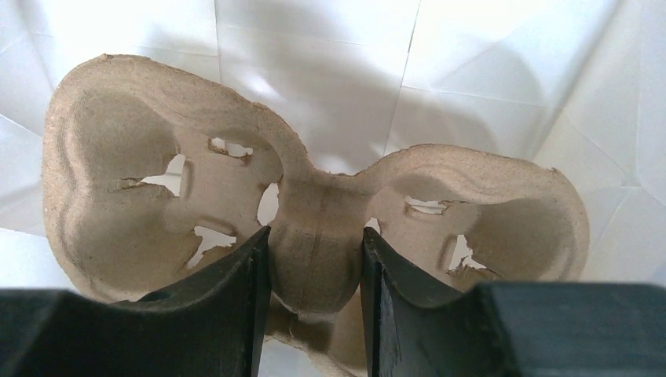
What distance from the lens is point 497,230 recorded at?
14.9 centimetres

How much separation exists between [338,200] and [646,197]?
8.47 inches

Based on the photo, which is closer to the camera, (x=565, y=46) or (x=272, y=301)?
(x=272, y=301)

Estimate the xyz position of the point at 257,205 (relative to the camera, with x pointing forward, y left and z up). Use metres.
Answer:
(0.162, 0.036, -0.006)

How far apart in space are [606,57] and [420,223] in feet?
0.41

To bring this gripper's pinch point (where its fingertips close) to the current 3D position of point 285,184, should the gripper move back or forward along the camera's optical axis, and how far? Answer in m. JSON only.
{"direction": "back", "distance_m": 0.029}

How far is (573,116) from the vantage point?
0.18 metres

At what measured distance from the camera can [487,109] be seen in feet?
0.59

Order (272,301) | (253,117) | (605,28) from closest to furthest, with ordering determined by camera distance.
(253,117), (272,301), (605,28)

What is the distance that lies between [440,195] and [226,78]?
120 mm

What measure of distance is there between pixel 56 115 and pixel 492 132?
198 millimetres

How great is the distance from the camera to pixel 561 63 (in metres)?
0.17

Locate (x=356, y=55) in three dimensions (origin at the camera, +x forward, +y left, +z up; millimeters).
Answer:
(166, -11, 67)

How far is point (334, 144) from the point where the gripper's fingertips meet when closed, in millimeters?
63

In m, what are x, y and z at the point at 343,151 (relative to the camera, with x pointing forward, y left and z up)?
(0.196, -0.006, 0.023)

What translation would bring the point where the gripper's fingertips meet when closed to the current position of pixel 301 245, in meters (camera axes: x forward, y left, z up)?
(-0.031, 0.003, -0.001)

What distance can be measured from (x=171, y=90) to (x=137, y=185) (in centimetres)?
5.9

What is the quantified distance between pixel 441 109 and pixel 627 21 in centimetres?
8.9

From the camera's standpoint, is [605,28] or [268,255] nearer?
[268,255]

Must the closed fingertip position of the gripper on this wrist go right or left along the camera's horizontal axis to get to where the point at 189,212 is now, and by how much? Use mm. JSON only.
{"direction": "left", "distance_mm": 62}

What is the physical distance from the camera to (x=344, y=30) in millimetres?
159

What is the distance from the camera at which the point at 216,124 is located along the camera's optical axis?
11.3 cm

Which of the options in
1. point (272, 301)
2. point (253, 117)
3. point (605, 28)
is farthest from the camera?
point (605, 28)

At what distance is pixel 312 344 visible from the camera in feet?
0.43

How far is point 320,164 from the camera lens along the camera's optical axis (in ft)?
0.66

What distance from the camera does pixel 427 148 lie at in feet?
0.38

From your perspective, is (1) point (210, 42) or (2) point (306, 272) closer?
(2) point (306, 272)
